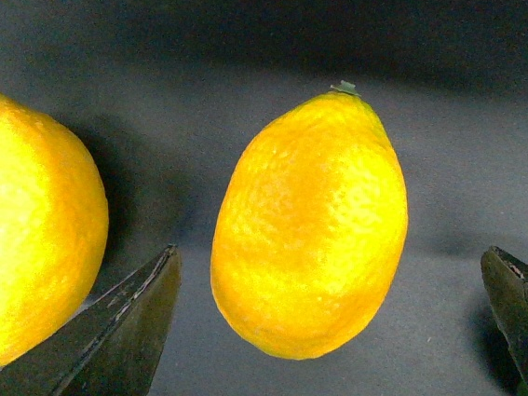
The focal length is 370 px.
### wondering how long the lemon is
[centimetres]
8.2 cm

